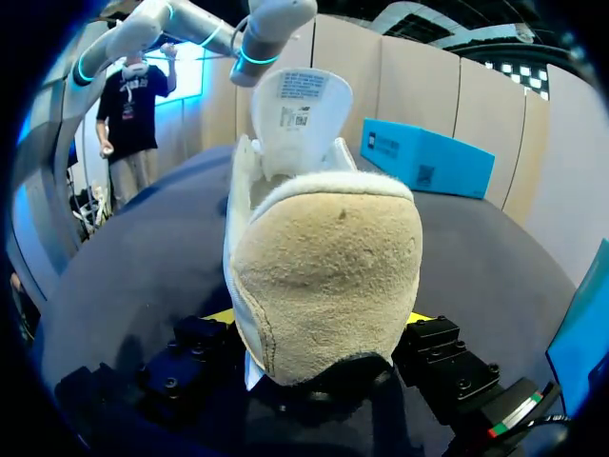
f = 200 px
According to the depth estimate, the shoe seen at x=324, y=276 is 53 millimetres from the camera.
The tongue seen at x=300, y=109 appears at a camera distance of 124 millimetres.
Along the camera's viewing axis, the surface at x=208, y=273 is 170 millimetres out.
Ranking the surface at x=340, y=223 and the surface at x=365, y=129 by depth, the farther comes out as the surface at x=365, y=129.
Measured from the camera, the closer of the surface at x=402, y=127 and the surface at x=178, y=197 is the surface at x=178, y=197.
